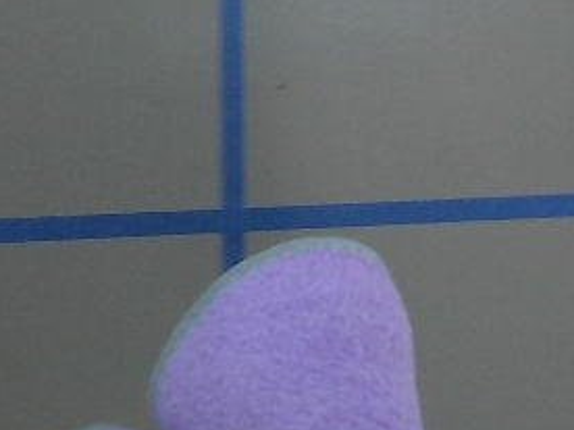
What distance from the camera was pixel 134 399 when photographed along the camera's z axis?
1.304 feet

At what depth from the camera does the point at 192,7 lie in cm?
41.5

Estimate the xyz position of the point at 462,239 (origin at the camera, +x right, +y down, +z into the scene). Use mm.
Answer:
(75, 11, 412)

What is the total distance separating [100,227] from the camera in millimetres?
405

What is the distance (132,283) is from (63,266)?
0.094 ft

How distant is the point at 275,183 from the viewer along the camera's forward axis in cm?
41.1

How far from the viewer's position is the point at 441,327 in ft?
1.341

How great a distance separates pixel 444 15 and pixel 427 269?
0.368 feet

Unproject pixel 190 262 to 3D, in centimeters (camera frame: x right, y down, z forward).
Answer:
(-4.0, 1.9, 40.5)

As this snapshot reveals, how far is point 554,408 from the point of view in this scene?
0.408 m

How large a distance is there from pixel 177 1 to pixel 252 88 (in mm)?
51

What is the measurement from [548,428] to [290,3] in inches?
8.33

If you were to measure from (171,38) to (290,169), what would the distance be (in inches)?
3.03

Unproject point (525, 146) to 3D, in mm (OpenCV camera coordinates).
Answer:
(104, -30, 416)

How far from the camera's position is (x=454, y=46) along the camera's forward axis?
0.418m

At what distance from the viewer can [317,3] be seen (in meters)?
0.418

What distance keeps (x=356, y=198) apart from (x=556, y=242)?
88mm

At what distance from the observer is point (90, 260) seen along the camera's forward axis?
40.3 centimetres
